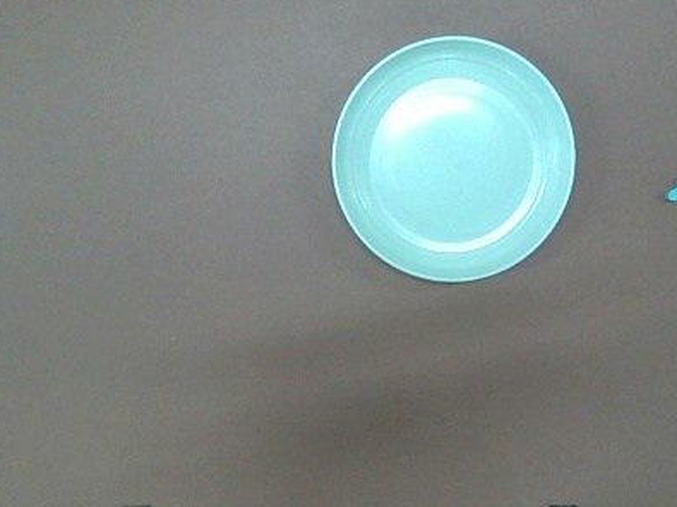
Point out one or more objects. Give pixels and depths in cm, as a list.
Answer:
- green plate (455,158): 55.1 cm

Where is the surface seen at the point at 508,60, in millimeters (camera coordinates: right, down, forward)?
(136, -154, 523)

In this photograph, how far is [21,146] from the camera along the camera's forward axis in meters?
0.580

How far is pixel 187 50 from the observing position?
1.841 feet

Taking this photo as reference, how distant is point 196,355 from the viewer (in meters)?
0.592

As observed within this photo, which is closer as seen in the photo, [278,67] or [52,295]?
[278,67]

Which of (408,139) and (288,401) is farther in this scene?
(288,401)

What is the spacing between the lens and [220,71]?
561 mm

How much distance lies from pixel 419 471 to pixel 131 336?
28.2cm

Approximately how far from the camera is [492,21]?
0.542 metres

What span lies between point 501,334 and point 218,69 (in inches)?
12.96

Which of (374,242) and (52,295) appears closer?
(374,242)

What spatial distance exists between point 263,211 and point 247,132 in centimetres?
6.7

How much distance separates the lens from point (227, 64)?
56.0 centimetres

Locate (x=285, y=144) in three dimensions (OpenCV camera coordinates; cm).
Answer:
(-4.3, -9.1, 56.6)

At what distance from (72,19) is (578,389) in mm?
532

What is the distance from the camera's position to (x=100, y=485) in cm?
61.2

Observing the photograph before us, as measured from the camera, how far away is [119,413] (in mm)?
603
